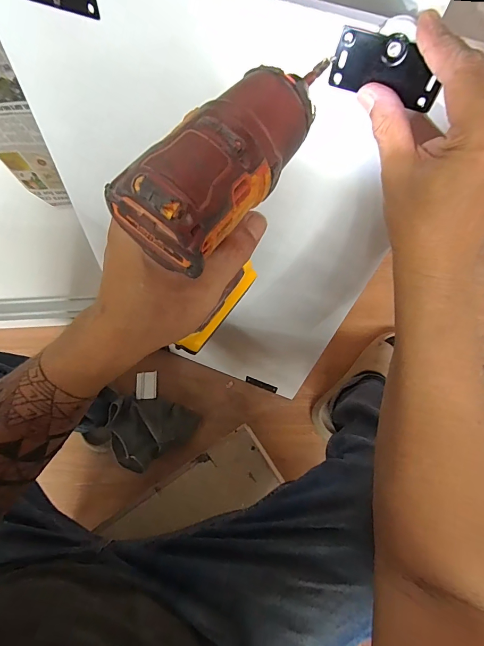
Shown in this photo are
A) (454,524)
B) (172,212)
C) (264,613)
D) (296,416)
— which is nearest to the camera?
(172,212)

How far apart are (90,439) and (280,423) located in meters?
0.424

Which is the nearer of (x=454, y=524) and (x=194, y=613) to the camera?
(x=454, y=524)

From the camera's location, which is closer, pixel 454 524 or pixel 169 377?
pixel 454 524

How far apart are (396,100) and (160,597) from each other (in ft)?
1.542

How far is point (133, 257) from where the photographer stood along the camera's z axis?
207 mm

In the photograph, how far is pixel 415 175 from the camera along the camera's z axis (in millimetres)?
229

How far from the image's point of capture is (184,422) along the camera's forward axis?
0.803 metres

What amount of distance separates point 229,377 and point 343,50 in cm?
67.7

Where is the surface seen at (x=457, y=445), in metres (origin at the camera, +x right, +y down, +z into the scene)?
(0.146, 0.083, 0.241)

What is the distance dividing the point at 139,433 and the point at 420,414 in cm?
63.7

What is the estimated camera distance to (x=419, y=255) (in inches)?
9.66

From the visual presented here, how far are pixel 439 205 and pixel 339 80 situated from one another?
119mm

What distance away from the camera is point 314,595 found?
0.318 metres

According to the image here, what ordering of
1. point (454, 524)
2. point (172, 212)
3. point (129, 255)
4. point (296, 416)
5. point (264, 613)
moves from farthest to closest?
point (296, 416) → point (264, 613) → point (454, 524) → point (129, 255) → point (172, 212)

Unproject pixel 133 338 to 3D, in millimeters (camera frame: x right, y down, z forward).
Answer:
(-69, 10, 226)

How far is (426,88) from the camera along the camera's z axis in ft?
0.794

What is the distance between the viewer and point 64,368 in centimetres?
23.5

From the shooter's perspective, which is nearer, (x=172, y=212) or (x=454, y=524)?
(x=172, y=212)

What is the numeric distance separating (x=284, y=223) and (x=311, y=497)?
29.1 cm

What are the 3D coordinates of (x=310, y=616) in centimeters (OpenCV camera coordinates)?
(6.1, 26.1, 31.4)

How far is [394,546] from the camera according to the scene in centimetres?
25.4

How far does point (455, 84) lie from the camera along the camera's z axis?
0.199m
